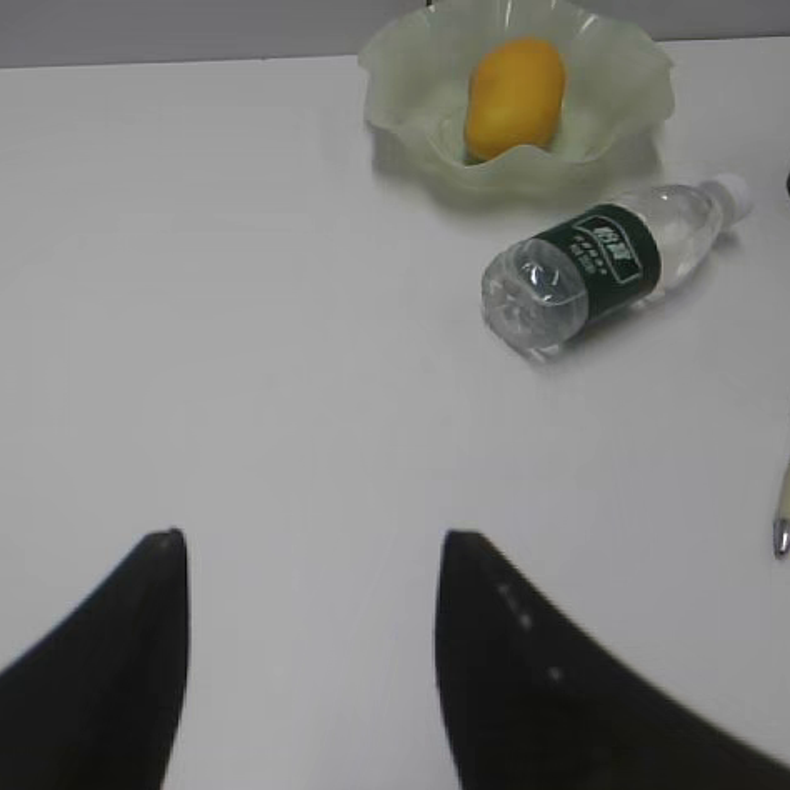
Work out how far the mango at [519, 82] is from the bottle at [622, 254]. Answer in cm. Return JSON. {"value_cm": 17.4}
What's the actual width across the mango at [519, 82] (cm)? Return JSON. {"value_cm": 5.9}
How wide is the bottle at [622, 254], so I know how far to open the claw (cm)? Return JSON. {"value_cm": 5.5}
